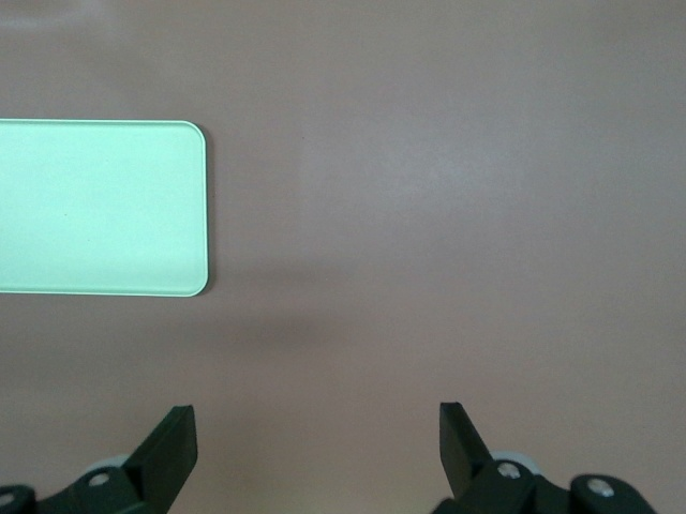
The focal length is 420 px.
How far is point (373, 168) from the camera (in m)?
0.62
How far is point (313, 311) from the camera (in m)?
0.65
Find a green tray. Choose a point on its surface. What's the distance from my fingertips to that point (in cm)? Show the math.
Where the fingertips would meet: pixel (318, 409), depth ~ 16.4 cm
Green tray: pixel (103, 198), depth ~ 63.1 cm
Forward = object depth - fingertip depth = 63.1 - 16.4 = 46.7 cm
Right of the fingertips ~ -36.1 cm
Down from the fingertips ~ -15.2 cm
Straight-line distance = sqrt(forward**2 + right**2 + down**2) = sqrt(46.7**2 + (-36.1)**2 + (-15.2)**2) = 61.0 cm
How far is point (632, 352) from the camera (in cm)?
64.0
